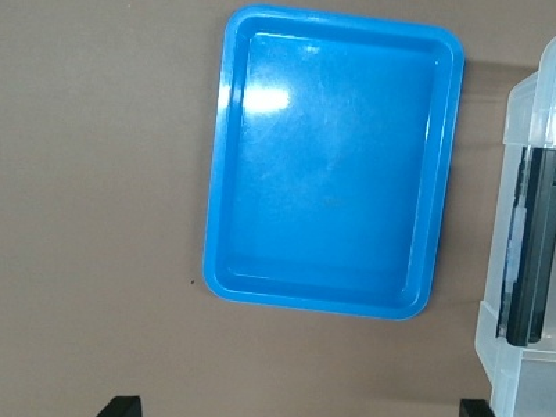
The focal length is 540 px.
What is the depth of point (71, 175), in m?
0.626
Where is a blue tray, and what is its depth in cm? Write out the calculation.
Pixel: (337, 110)
Endpoints: (313, 310), (348, 15)
Size in the image = sqrt((348 - 313)^2 + (310 - 15)^2) = 297 px
Actual size ≈ 33.2 cm
Distance from the camera = focal length * actual size / size in the image = 540 * 33.2 / 297 = 60.4 cm
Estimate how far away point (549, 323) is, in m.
0.656
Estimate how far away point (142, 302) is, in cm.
65.0
